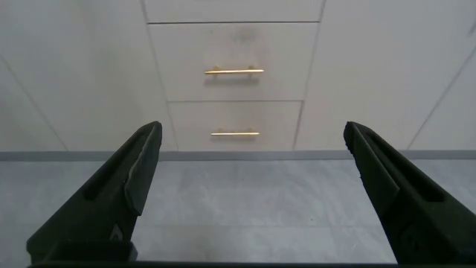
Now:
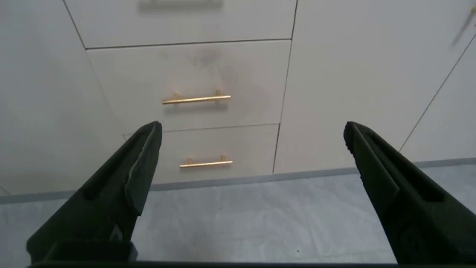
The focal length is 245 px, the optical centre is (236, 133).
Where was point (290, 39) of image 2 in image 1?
[318, 21]
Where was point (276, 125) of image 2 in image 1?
[299, 102]
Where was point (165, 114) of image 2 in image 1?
[205, 84]
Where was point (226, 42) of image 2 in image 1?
[263, 22]
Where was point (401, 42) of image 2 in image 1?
[417, 28]
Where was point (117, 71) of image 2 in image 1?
[171, 44]
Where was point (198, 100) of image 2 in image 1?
[235, 73]
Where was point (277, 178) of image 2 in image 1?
[295, 157]
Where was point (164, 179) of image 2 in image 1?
[195, 147]
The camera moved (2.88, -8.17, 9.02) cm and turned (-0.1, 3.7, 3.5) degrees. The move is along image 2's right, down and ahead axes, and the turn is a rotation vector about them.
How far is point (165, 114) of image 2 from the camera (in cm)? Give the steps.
Match in image 1: (205, 84)
Lens distortion: small
Corrected for the turn = (205, 84) rotated by (0.1, -3.7, -3.5) degrees = (186, 86)
Disparity in y = 86 - 114 = -28 px
Pixels from centre = 86 - 133 = -47 px
Depth = (focal length * move down - pixels from centre * move ahead) / disparity = (245 * (-8.17) - (-47) * 9.02) / (-28) = (-2001.65 - (-423.94)) / (-28) = -1577.71 / (-28) = 56.3 cm
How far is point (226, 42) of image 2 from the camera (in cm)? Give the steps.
Match in image 1: (263, 22)
Lens distortion: small
Corrected for the turn = (263, 22) rotated by (0.1, -3.7, -3.5) degrees = (240, 21)
Disparity in y = 21 - 42 = -21 px
Pixels from centre = 21 - 133 = -112 px
Depth = (focal length * move down - pixels from centre * move ahead) / disparity = (245 * (-8.17) - (-112) * 9.02) / (-21) = (-2001.65 - (-1010.24)) / (-21) = -991.41 / (-21) = 47.2 cm
